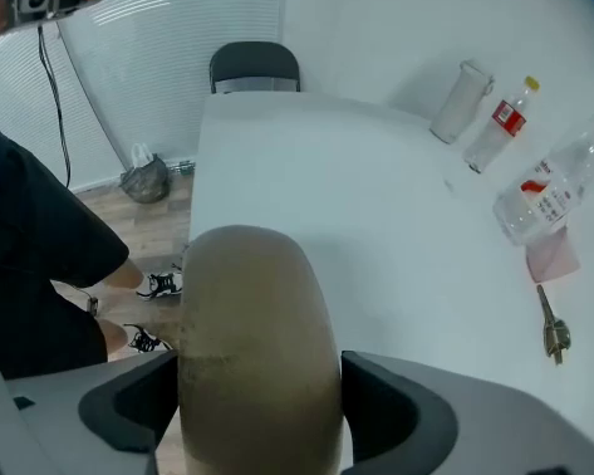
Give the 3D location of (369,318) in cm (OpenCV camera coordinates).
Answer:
(7.8, 8.2, 18.7)

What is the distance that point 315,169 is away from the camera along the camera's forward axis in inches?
10.34

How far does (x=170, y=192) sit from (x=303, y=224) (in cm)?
138.1

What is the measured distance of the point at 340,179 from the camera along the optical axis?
26.3 cm

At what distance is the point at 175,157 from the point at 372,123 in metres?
1.45

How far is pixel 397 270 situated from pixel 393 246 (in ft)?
0.10

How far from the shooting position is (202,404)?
48 mm

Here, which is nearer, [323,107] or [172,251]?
[323,107]

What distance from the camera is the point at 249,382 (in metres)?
0.05

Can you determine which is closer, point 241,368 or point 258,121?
point 241,368

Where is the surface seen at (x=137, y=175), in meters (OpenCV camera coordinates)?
(-1.111, -0.485, 1.046)

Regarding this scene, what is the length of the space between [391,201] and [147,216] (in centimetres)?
142.5

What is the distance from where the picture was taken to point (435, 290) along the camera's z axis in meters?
0.22

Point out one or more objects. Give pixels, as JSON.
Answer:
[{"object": "glasses case", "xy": [258, 368]}]

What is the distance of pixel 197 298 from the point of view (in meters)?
0.06

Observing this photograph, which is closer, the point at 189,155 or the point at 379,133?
the point at 379,133

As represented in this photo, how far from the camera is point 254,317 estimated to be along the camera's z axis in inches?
2.50

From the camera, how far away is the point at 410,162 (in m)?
0.32
